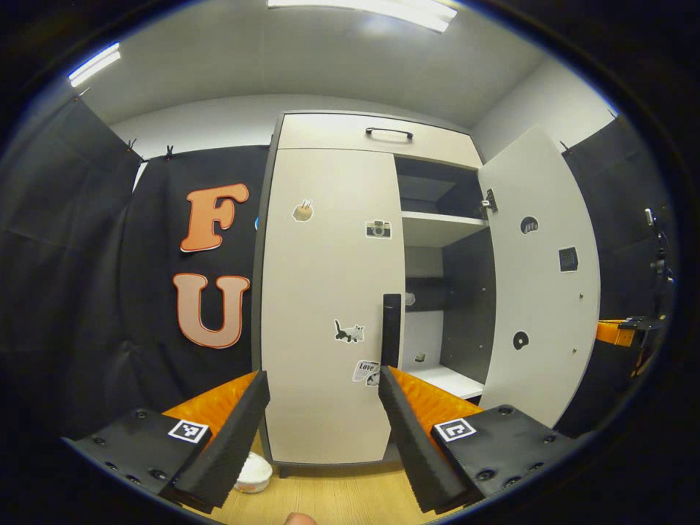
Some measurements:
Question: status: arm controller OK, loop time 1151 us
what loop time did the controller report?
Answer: 1151 us

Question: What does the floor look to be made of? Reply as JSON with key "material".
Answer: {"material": "wood or wood-look laminate"}

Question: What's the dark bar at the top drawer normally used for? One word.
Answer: Pulling

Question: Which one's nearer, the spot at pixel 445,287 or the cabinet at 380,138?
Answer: cabinet at 380,138

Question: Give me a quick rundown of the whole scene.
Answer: A tall light-coloured cabinet with a few stickers stands in a room with black curtains, its right door open on mostly bare shelves. Big letters F and U hang on the curtain to the left. Two black and orange gripper fingers reach in from the bottom of the view.

